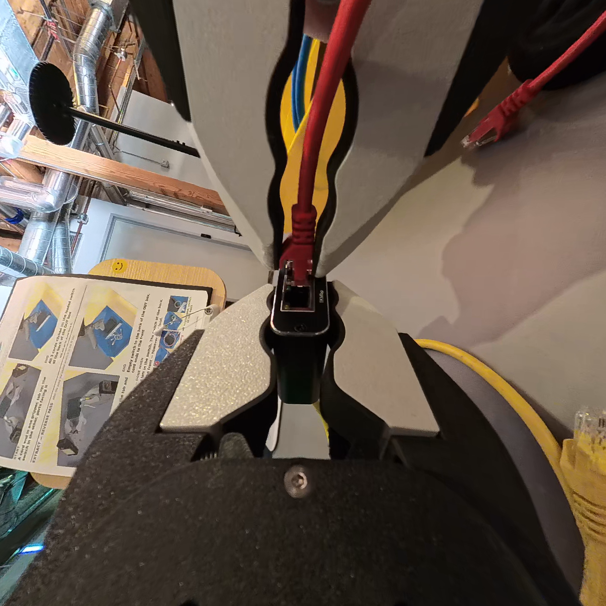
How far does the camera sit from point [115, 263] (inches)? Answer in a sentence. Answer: The depth at point [115, 263] is 16.9 in.
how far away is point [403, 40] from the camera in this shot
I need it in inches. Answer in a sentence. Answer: Judging by eye, point [403, 40] is 2.2 in from the camera.
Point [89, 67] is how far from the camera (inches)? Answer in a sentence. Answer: Point [89, 67] is at a depth of 121.5 in.
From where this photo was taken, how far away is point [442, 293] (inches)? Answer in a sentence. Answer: From the lens, point [442, 293] is about 6.6 in away.
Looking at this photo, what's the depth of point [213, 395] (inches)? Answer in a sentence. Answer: The distance between the camera and point [213, 395] comes out to 2.7 in.
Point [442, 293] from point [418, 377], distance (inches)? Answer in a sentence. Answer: The distance separating point [442, 293] and point [418, 377] is roughly 4.4 in.
